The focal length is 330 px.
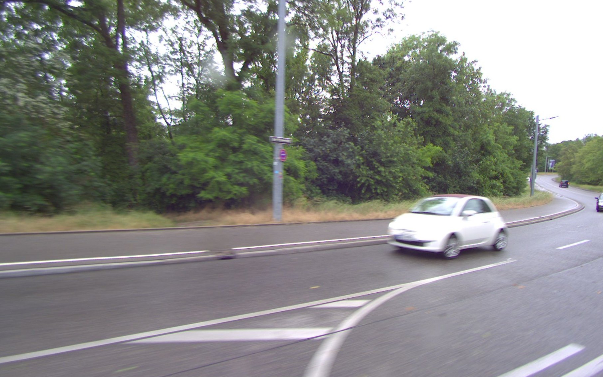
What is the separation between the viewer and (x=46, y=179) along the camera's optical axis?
10.8m

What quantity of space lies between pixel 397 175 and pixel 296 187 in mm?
7056

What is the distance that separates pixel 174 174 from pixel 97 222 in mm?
7025

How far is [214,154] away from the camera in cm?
1324

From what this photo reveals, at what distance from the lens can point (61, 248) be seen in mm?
6962

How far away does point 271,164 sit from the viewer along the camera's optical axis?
45.7 ft

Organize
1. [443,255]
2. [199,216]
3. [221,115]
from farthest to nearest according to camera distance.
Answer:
[221,115] → [199,216] → [443,255]

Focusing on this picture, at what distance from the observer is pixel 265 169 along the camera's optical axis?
13.8 metres

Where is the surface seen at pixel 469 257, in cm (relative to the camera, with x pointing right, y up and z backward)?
(410, -163, -789)

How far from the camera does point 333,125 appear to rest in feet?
72.7

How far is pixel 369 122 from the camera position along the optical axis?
24252 mm

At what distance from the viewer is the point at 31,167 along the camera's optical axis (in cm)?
1177

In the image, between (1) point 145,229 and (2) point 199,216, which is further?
(2) point 199,216

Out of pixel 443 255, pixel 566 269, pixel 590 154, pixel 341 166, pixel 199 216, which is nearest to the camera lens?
pixel 566 269

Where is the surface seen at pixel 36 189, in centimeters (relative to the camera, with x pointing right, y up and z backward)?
(-870, -2, -1104)

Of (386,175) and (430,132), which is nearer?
(386,175)

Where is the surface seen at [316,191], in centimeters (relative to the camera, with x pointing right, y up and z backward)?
(87, -15, -1949)

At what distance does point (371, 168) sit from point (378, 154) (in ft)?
3.23

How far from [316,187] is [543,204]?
2051 cm

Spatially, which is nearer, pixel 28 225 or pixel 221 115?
pixel 28 225

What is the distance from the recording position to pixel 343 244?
897 cm

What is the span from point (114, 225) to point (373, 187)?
49.9ft

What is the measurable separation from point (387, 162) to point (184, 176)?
1242 centimetres
